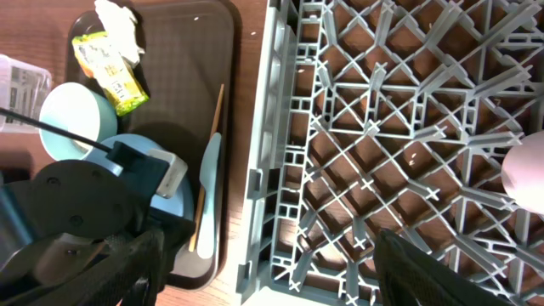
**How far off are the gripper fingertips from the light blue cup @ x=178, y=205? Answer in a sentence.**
The light blue cup @ x=178, y=205 is 29.8 cm away.

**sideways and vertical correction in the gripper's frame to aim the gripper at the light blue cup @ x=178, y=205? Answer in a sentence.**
Shift 12.1 cm left and 14.5 cm down.

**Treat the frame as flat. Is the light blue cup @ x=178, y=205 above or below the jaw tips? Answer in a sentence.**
In the frame, the light blue cup @ x=178, y=205 is above the jaw tips.

